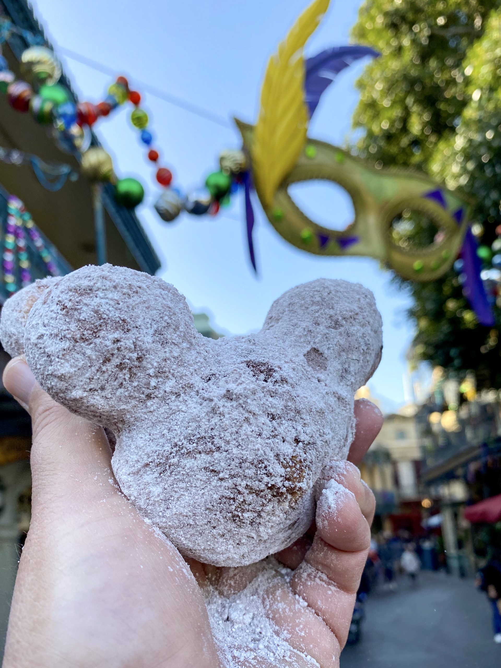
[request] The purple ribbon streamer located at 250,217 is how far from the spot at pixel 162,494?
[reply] My estimate is 214.9 cm.
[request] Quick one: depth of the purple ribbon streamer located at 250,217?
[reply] Roughly 298.7 cm from the viewpoint.
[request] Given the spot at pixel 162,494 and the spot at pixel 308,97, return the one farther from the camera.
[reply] The spot at pixel 308,97 lies farther out.
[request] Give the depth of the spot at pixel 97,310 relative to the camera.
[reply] Approximately 99.3 cm.
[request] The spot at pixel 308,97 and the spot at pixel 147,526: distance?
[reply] Around 238.3 cm, point to point.
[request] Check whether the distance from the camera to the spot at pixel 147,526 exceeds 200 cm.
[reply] no
